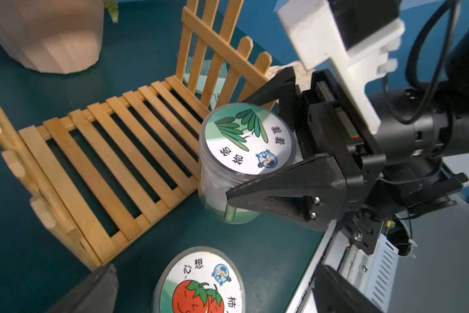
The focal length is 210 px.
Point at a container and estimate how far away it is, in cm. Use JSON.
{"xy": [248, 144], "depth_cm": 17.1}
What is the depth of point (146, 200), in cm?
27.9
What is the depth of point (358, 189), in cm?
12.9
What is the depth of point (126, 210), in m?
0.264
